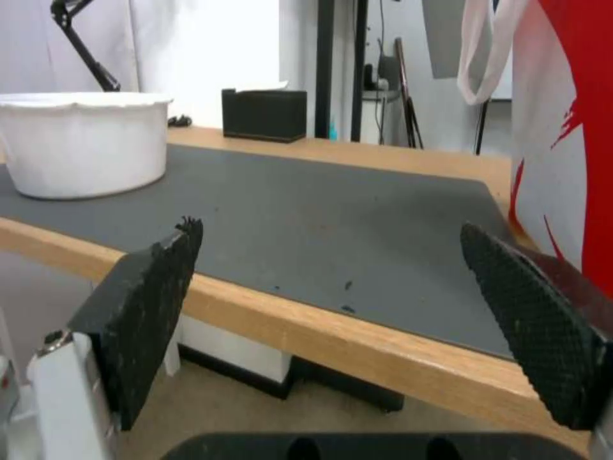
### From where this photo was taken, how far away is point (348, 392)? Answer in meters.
1.259 meters

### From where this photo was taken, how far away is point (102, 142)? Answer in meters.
0.395 meters

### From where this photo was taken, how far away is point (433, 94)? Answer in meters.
2.917 meters

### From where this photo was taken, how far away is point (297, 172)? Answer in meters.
0.562 meters

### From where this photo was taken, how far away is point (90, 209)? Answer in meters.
0.404 meters

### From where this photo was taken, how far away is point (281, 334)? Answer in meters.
0.240 meters

